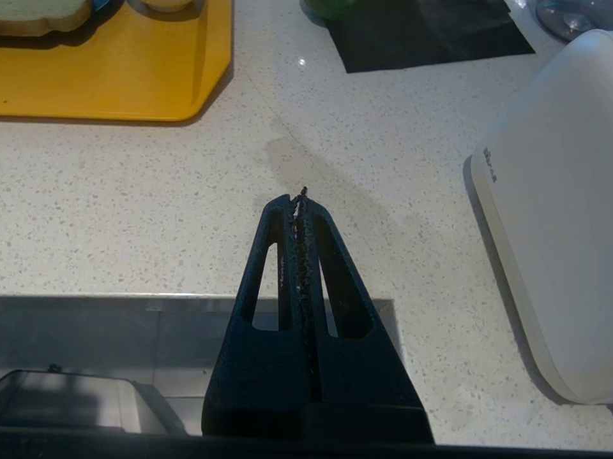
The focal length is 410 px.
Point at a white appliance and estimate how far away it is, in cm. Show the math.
Pixel: (566, 160)
Edge pixels: (566, 48), (566, 397)
Apparent size = 397 - 48 = 349 px
True size ≈ 24.3 cm
Distance from the camera = focal length × true size / apparent size = 410 × 24.3 / 349 = 28.5 cm
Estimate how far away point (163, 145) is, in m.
0.393
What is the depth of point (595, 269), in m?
0.255
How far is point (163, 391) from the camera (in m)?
1.090
